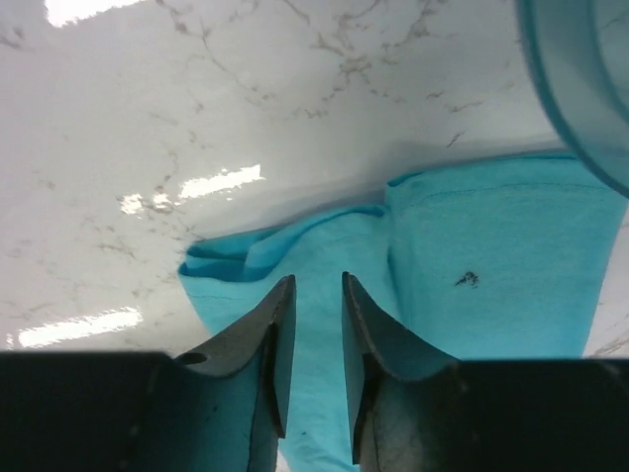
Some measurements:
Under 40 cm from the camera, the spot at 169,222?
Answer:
yep
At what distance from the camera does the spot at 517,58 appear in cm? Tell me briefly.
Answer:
I'd say 14.5 cm.
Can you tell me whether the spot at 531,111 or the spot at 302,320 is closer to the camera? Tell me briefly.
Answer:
The closer one is the spot at 531,111.
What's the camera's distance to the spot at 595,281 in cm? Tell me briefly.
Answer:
About 20.6 cm.
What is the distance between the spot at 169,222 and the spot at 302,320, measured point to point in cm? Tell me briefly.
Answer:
The distance is about 8.6 cm.
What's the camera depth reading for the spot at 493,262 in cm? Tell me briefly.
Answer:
I'd say 19.8 cm.
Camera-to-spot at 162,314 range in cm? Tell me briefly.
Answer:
The camera is 21.4 cm from the spot at 162,314.
